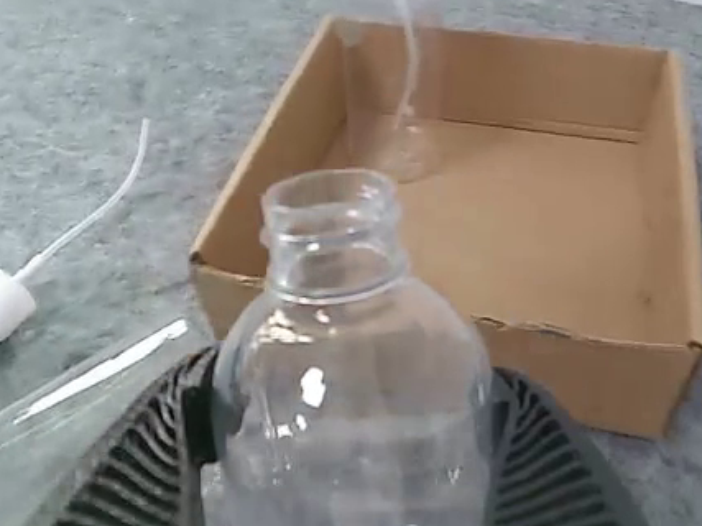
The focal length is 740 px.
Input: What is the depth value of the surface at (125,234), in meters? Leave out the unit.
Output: 0.320
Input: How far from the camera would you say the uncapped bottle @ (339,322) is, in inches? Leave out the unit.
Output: 4.3
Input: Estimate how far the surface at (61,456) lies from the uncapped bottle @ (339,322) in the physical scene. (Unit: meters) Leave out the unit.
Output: 0.178
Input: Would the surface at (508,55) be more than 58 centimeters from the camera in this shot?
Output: nope
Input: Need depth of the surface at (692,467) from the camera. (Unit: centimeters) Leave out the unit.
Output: 23.5
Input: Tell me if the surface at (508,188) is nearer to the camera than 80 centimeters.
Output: yep
